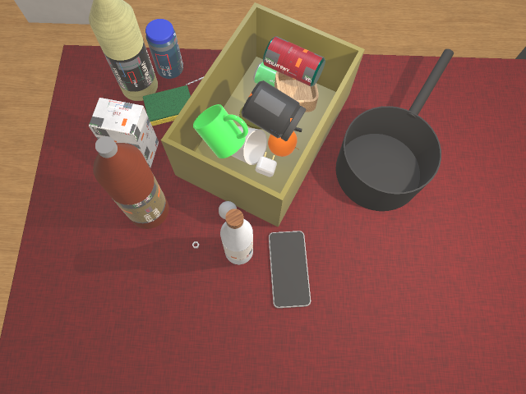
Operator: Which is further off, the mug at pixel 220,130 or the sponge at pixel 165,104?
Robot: The sponge.
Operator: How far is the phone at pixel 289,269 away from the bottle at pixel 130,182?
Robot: 37.7 centimetres.
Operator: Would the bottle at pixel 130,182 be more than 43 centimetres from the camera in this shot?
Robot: Yes.
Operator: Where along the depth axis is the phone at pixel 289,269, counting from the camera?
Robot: 94.9 centimetres.
